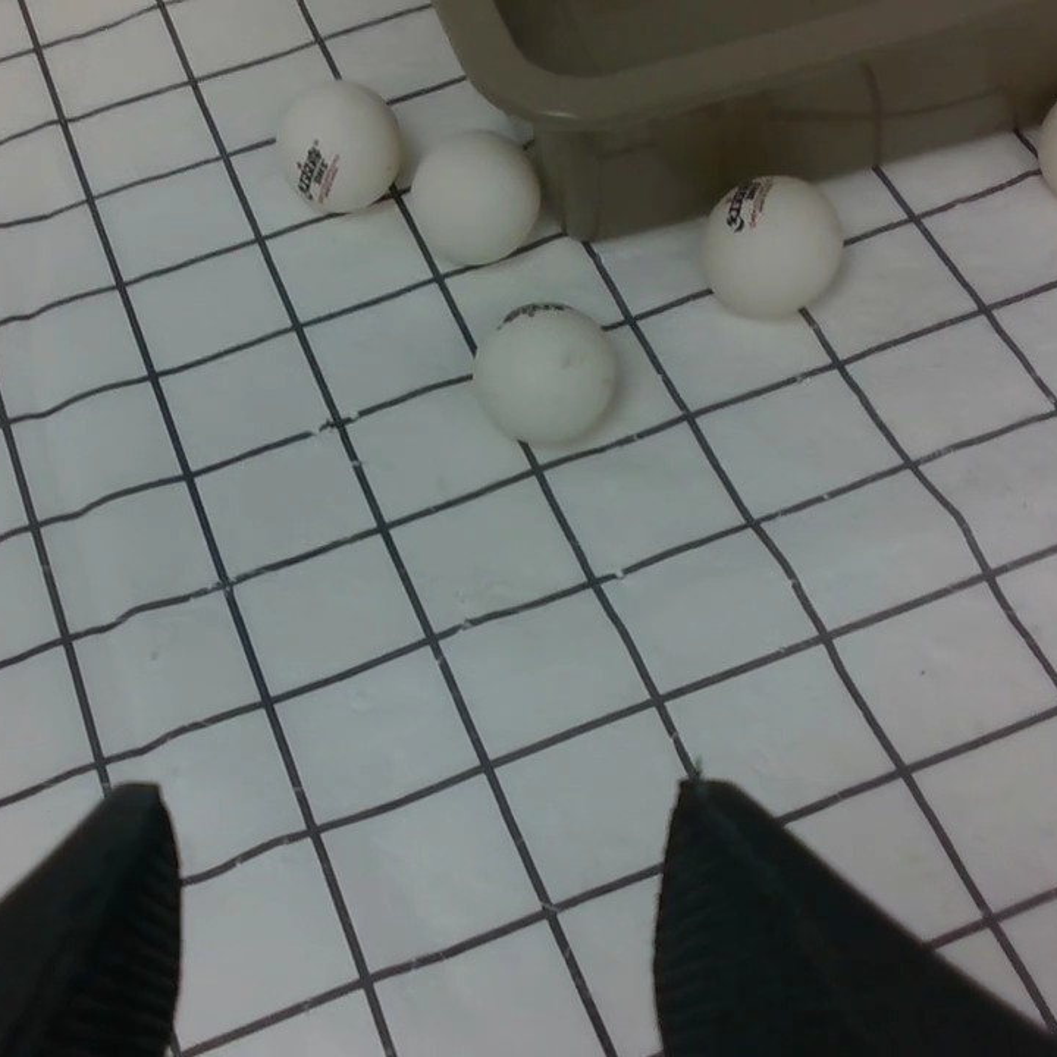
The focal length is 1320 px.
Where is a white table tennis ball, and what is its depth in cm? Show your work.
Location: (775, 232)
Opposite edges: (741, 185), (802, 307)
Size in pixels = √((802 − 741)² + (307 − 185)²) = 136 px
Actual size ≈ 4.0 cm
Distance = focal length × actual size / size in pixels = 1320 × 4.0 / 136 = 38.8 cm
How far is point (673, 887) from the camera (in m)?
0.111
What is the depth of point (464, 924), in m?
0.325
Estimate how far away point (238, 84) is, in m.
0.471
